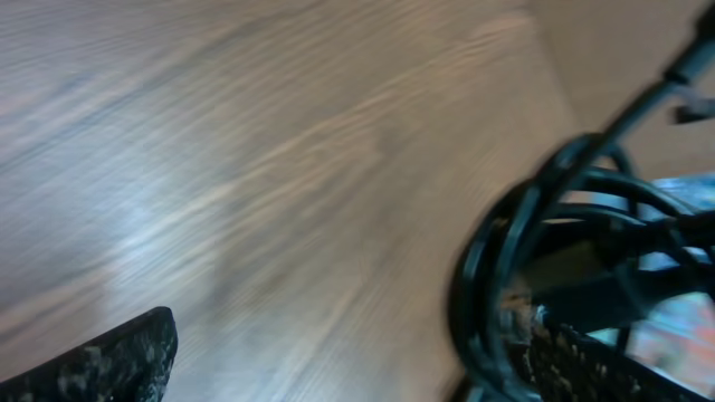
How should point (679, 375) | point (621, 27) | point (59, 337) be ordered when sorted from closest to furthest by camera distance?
point (59, 337), point (621, 27), point (679, 375)

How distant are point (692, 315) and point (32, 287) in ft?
3.937

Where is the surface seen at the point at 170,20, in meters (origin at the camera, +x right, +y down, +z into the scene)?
(-0.163, -0.157, 0.311)

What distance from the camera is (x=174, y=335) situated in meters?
0.096

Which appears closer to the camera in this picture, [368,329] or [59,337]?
[59,337]

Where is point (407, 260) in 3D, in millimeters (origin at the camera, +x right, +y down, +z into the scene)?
(59, 71, 440)

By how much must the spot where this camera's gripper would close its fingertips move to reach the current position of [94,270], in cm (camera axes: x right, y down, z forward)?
(-18.9, 1.6, 16.3)

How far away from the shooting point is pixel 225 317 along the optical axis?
1.009 ft

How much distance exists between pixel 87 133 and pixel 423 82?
39.0 centimetres

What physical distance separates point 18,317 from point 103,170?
10.9 centimetres

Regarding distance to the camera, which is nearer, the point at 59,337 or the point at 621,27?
the point at 59,337

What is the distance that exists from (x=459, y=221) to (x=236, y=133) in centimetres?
32.0

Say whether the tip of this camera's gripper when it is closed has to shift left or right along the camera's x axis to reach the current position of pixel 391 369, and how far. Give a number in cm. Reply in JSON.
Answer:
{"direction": "right", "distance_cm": 3.8}

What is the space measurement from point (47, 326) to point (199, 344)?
0.328 ft

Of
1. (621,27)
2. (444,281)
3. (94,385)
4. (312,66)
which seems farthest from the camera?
(621,27)

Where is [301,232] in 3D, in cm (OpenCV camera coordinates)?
(-5.7, 3.1, 36.0)

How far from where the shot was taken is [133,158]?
28.2 cm

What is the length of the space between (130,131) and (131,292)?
4.88 inches

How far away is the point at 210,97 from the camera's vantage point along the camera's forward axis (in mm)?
324

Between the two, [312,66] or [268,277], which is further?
[312,66]

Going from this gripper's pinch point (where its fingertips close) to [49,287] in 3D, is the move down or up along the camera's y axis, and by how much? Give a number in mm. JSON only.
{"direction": "down", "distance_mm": 24}

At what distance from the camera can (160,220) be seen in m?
0.288

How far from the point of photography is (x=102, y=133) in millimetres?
272

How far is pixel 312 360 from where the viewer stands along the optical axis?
0.350 meters

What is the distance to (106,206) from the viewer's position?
0.877 ft

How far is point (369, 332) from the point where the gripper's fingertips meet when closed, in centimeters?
31.8

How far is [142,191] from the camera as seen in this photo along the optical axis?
0.283 m
